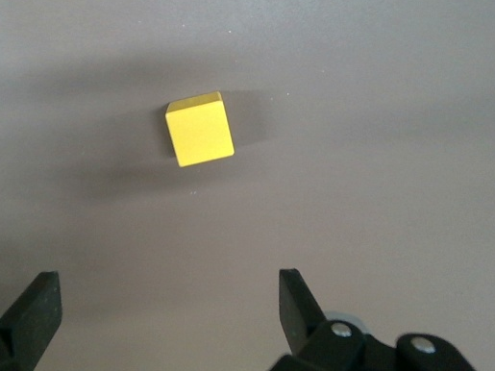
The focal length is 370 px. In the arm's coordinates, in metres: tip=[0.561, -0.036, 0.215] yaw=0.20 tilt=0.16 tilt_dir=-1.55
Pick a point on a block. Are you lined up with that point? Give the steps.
Block: pixel (198, 129)
Going straight down, the gripper lands at: (186, 153)
Error right in the picture: about 0.012 m
Error up in the picture: about 0.023 m
Picture right, in the arm's axes = (cos(yaw), sin(yaw)) = (cos(0.20), sin(0.20)) = (0.980, 0.199)
Picture up, in the arm's axes = (-sin(yaw), cos(yaw)) = (-0.199, 0.980)
Move = error right * picture right + error up * picture up = 0.012 * (0.980, 0.199) + 0.023 * (-0.199, 0.980) = (0.007, 0.025) m
New position = tip + move = (0.561, -0.036) + (0.007, 0.025) = (0.568, -0.011) m
Length of the move = sqrt(0.007^2 + 0.025^2) = 0.026 m
Lined up (within 0.02 m)? 0.026 >= 0.02, so no
